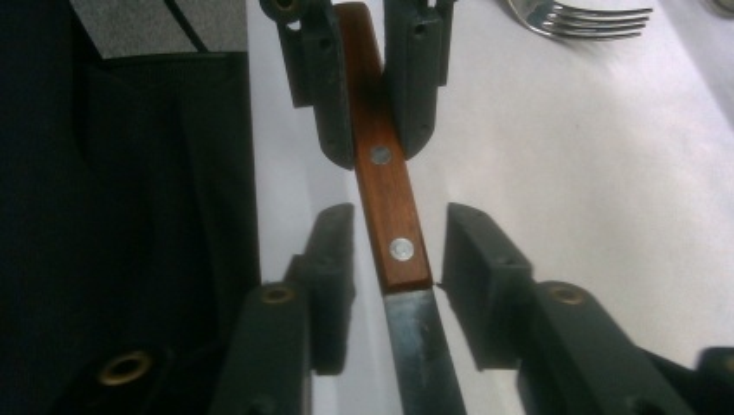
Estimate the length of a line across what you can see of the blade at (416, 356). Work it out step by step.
Real size: about 1.3 cm
Endpoints: (394, 361), (447, 350)
Size in pixels = sqrt((447 - 394)^2 + (361 - 350)^2) = 54 px
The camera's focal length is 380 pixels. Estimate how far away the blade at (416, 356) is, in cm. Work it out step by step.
Distance = focal length * real size / size in pixels = 380 * 1.3 / 54 = 9.1 cm
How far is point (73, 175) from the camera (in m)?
0.17
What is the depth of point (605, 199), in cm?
15.9
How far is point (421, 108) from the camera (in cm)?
9.8
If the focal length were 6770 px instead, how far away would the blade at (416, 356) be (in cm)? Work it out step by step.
Distance = focal length * real size / size in pixels = 6770 * 1.3 / 54 = 163.0 cm
